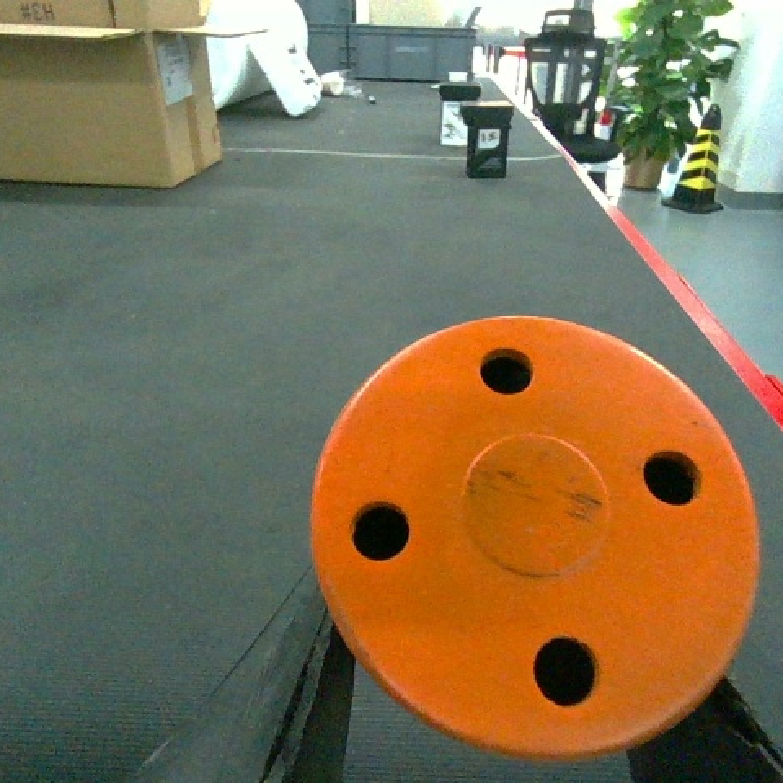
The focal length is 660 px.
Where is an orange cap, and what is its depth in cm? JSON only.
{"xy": [532, 530], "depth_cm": 6.7}
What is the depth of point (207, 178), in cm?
122.2
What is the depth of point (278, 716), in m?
0.07
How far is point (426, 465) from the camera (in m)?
0.07
